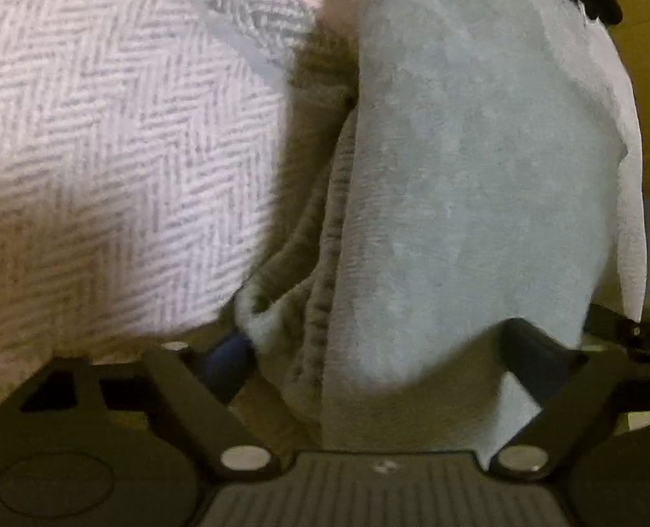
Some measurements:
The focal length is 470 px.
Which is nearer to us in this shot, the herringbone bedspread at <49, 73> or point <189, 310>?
the herringbone bedspread at <49, 73>
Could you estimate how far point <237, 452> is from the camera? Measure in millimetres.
approx. 71 millimetres
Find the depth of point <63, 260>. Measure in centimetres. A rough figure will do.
approx. 12 centimetres
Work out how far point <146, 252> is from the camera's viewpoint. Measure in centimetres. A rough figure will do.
approx. 13 centimetres
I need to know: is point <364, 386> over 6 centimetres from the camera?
yes
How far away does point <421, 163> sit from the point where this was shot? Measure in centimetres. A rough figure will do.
approx. 13 centimetres
